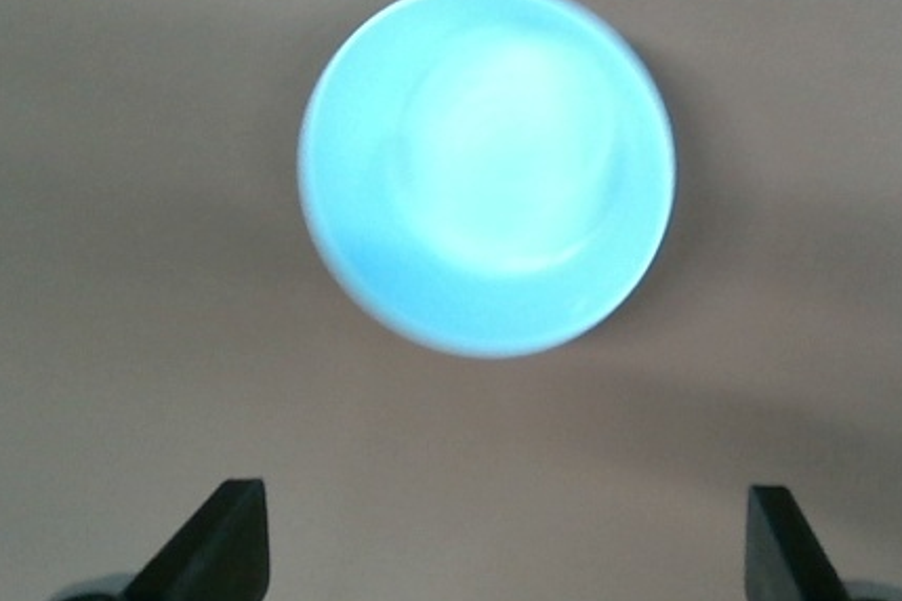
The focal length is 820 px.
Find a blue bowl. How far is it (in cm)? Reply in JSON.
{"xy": [486, 156], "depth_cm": 29.7}
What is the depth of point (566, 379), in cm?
31.6
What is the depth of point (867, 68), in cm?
27.7
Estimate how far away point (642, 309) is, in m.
0.306
